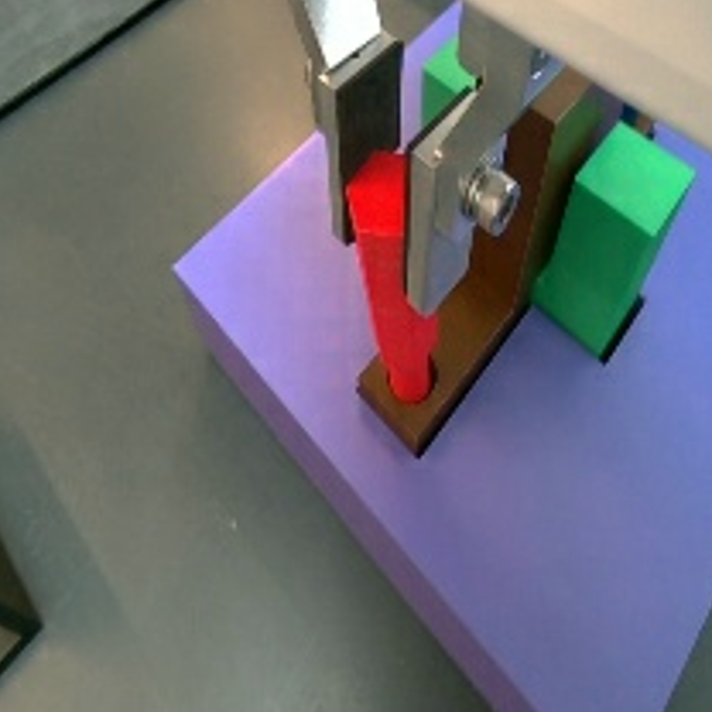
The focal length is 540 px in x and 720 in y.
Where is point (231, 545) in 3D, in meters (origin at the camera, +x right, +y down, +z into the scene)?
(-0.058, 0.066, 0.249)

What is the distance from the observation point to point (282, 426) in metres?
0.242

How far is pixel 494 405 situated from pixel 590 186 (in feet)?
0.230

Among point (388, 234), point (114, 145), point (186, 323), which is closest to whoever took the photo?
point (388, 234)

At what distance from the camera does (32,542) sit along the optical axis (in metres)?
0.255

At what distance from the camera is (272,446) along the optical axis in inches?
10.54

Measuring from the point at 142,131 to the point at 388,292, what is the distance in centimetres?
28.3

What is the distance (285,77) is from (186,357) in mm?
181

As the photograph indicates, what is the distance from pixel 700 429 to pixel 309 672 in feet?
0.566

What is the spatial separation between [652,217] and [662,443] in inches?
2.66

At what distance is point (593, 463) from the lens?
0.648 ft

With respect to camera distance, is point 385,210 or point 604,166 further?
point 604,166

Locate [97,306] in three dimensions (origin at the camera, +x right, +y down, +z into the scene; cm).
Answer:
(-14.9, -2.2, 31.0)

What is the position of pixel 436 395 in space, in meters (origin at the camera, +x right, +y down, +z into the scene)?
(0.030, 0.011, 0.202)

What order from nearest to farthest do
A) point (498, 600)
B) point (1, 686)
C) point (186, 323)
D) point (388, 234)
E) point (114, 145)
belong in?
point (388, 234) < point (498, 600) < point (1, 686) < point (186, 323) < point (114, 145)

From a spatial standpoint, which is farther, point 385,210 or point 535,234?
point 535,234

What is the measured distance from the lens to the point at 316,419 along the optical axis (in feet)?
0.697

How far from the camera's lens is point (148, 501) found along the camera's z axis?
261 millimetres

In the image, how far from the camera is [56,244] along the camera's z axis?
1.088 ft

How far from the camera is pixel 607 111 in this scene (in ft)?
0.617

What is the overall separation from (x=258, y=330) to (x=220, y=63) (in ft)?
0.759

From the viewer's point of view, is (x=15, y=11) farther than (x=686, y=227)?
Yes

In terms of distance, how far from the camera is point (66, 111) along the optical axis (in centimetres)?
38.3
